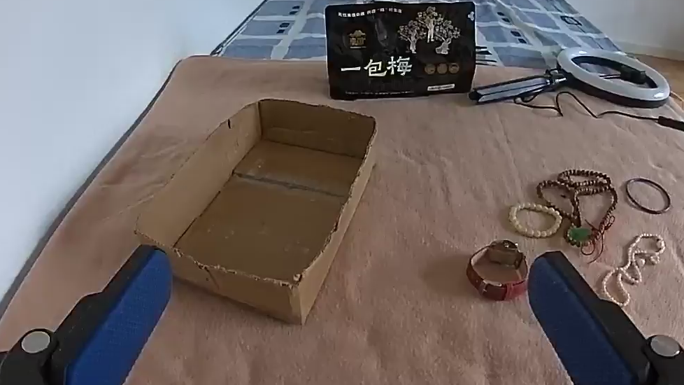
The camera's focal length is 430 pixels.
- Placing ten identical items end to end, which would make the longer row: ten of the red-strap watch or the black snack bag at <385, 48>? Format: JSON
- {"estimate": "the black snack bag"}
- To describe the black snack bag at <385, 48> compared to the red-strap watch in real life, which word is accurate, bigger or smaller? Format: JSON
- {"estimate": "bigger"}
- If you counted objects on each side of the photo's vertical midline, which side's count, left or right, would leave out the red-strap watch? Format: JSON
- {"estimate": "left"}
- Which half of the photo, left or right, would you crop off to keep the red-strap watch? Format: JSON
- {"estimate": "left"}
